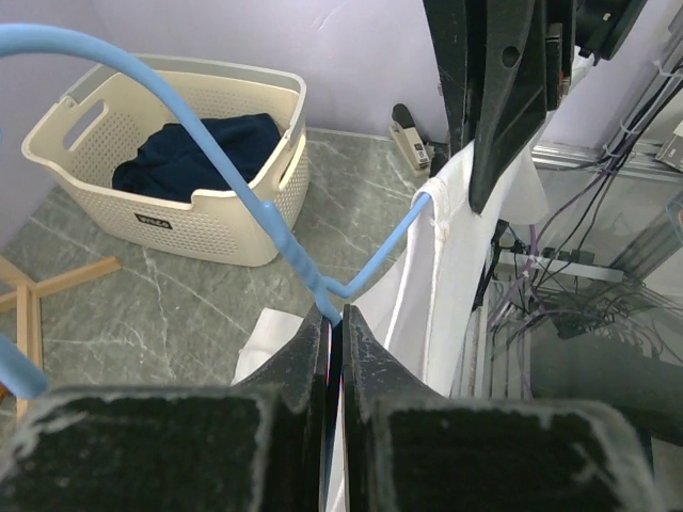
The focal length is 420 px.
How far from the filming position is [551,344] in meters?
1.023

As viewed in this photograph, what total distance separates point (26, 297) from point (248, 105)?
1.513 ft

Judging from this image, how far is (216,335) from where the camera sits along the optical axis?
620 mm

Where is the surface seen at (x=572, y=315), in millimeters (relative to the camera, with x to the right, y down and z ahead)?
(592, 143, 1058)

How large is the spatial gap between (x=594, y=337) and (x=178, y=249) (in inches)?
38.21

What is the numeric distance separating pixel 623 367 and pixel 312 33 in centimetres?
99.9

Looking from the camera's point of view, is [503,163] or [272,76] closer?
[503,163]

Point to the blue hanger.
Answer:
[250,198]

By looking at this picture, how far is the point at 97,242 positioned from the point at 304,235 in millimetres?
363

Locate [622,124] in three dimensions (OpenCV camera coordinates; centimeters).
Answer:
(49.4, -23.6, 72.4)

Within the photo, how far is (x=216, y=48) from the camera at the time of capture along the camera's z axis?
2.657 ft

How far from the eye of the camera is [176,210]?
56.1cm

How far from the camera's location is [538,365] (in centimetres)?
100.1

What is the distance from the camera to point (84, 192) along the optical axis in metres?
0.588

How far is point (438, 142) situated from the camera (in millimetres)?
874

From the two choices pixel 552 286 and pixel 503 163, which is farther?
pixel 552 286

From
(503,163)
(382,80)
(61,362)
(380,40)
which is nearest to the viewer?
(503,163)

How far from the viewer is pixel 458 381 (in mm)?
568
